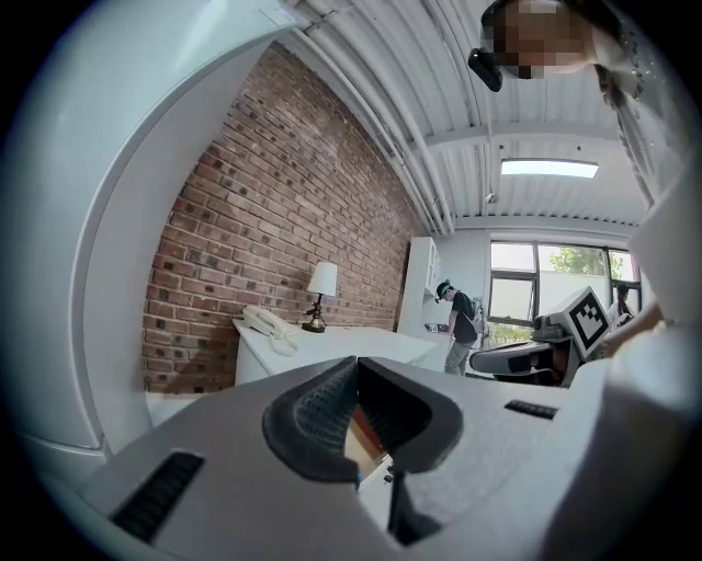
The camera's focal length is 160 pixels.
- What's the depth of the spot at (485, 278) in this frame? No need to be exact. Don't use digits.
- Two hundred forty-two centimetres.
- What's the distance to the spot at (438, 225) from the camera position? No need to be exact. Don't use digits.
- Two hundred sixty-six centimetres.
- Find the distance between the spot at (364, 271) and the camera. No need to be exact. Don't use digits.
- One hundred forty-one centimetres.
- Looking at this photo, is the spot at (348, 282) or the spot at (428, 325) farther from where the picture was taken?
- The spot at (428, 325).
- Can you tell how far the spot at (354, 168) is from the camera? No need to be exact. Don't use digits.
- One hundred twenty centimetres.
